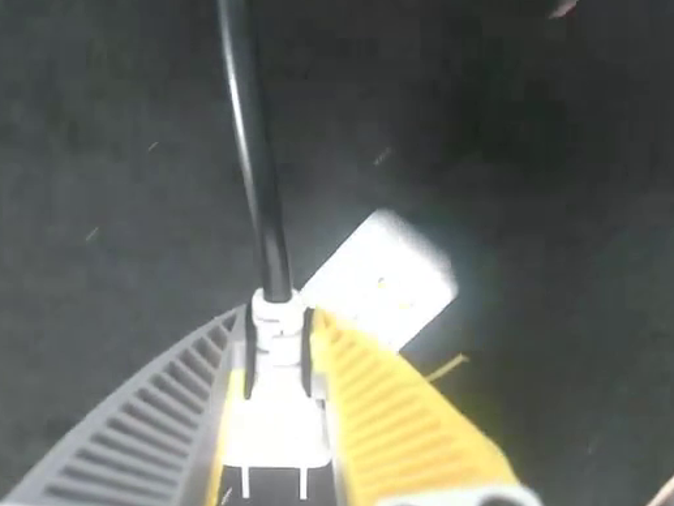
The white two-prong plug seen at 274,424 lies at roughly 129 millimetres from the camera.
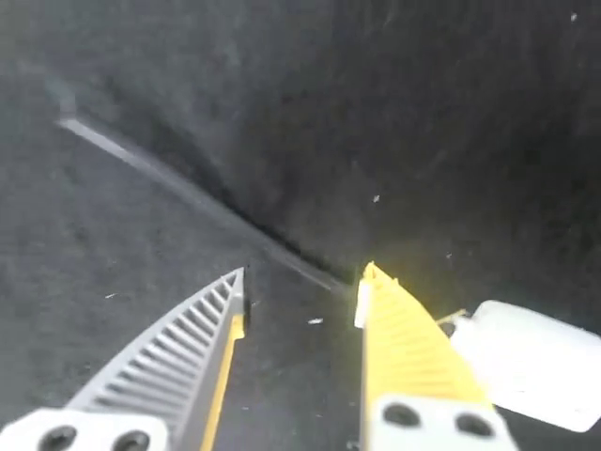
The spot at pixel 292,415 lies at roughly 166 millimetres from the camera.
